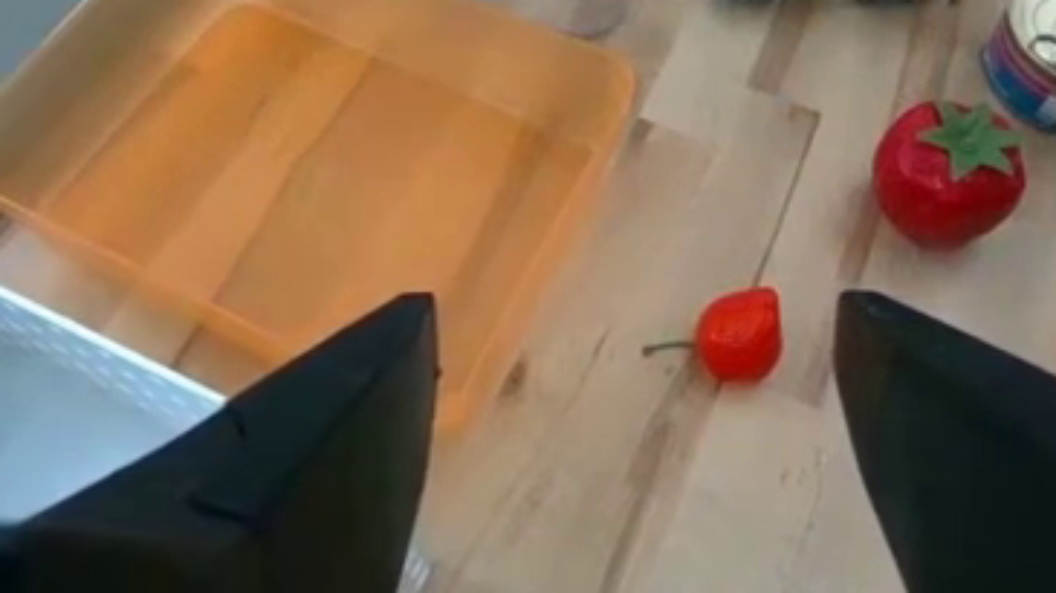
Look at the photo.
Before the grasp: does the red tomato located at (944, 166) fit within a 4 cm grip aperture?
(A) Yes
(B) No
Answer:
(B)
